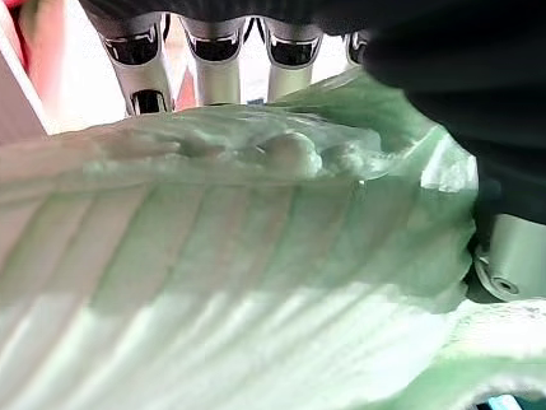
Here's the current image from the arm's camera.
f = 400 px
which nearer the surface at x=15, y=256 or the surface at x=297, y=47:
the surface at x=15, y=256
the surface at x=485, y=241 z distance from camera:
88 millimetres
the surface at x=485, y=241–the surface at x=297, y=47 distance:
78 millimetres
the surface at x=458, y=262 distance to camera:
95 millimetres
